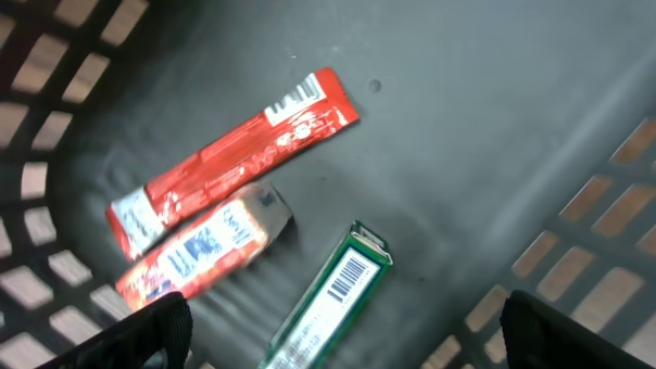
Q: Would the gripper still be short of the green packet at pixel (324, 313) after advancing 130 mm in the direction it points?
A: nope
Q: Am I supposed to move up or down in my camera frame to point at the red snack packet at pixel (315, 112)?
A: up
Q: is the red snack packet at pixel (315, 112) more right than the gripper fingers
A: nope
Q: What is the depth gap between the gripper fingertips and the red snack packet at pixel (315, 112), along the approach direction only? No need to be exact.
A: 121 mm
Q: What's the left-right separation from the fingertips to the green packet at pixel (324, 313)? No need to be exact.
A: left 11 mm
Q: In the wrist cam view, is the green packet at pixel (324, 313) up or down from where the gripper points, and by how much? No need to be exact.
A: down 62 mm
